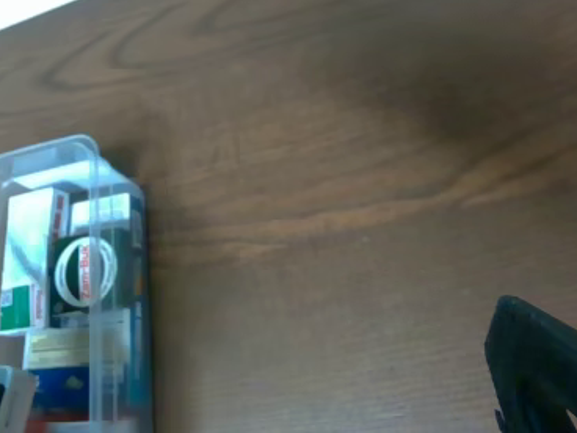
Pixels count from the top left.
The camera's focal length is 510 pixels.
**Question:** In which lateral direction, left or right, does the container at (60,165) sit relative to the gripper? Tell me briefly.
**Answer:** Left for the container at (60,165).

**Question:** Report the distance the container at (60,165) lies ahead of the fingertips along the gripper's heading. Report lengths in cm. Tell me briefly.
**Answer:** Estimated 31.6 centimetres.

